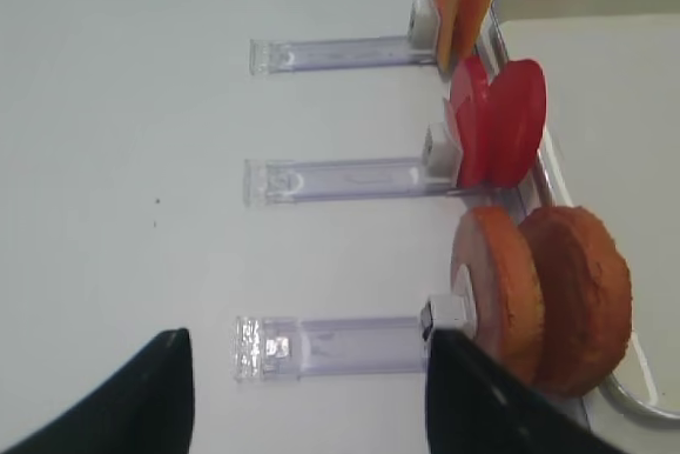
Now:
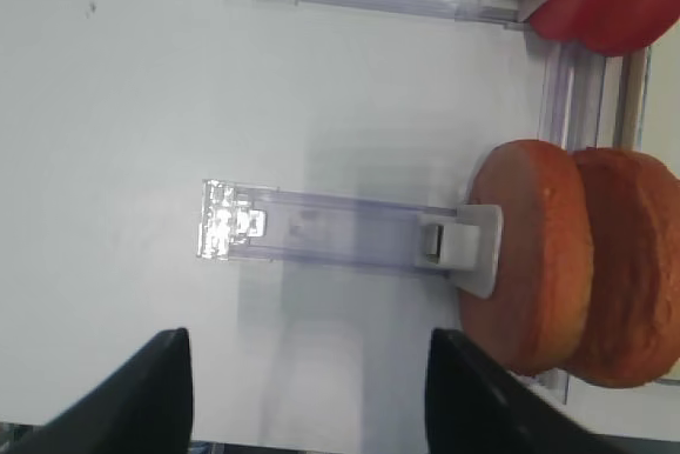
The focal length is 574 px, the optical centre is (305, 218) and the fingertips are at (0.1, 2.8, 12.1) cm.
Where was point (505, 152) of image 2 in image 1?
[463, 223]
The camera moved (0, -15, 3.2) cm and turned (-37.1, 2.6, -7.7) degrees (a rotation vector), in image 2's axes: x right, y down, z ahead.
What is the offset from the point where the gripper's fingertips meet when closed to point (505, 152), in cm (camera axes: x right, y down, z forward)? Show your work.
Match in image 1: (463, 223)
Lens distortion: small
Corrected for the turn = (463, 223) rotated by (37.1, -2.6, 7.7) degrees = (494, -176)
Disparity in y = -176 − 152 = -328 px
Pixels from centre = -176 − 218 = -394 px
Depth = (focal length × move down − pixels from centre × move ahead) / disparity = (574 × (-15) − (-394) × 3.2) / (-328) = (-8610 − (-1260.8)) / (-328) = -7349.2 / (-328) = 22.4 cm
Right of the camera = (x − centre x) × depth / focal length = (505 − 305) × 22.4 / 574 = 7.8 cm
Down from the camera = (y − centre y) × depth / focal length = (152 − 218) × 22.4 / 574 = -2.6 cm
From the fingertips = (right, down, depth) − fingertips = (7.8, -2.6, 22.4) − (0.1, 2.8, 12.1) = (7.7, -5.4, 10.3) cm
Between the fingers? no
